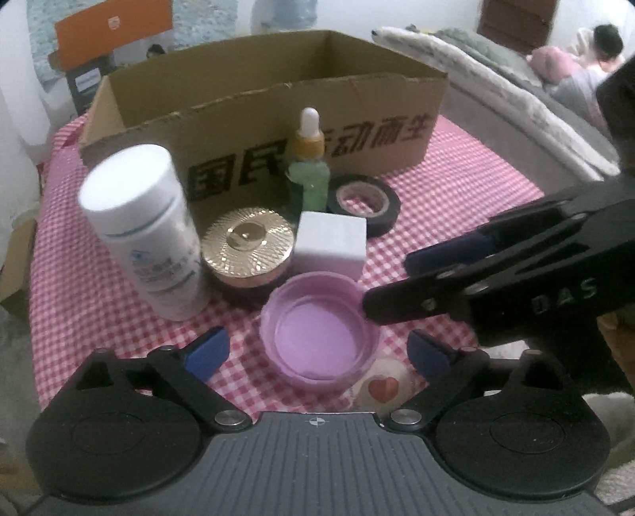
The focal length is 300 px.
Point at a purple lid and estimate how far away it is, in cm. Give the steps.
Pixel: (320, 334)
Edge pixels: (293, 276), (344, 389)
Span in pixels = √((344 − 293)² + (389 − 276)²) = 124 px
Physical span ≈ 7.1 cm
Depth = focal length × physical span / span in pixels = 300 × 7.1 / 124 = 17.2 cm
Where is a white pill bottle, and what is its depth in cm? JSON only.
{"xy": [143, 230], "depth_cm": 11.5}
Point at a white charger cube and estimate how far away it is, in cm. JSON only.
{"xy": [331, 244], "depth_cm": 18.9}
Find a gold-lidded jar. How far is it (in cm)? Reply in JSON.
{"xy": [248, 246], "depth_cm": 16.6}
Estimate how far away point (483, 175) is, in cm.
30.3
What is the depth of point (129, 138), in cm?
12.6
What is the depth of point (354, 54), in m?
0.302
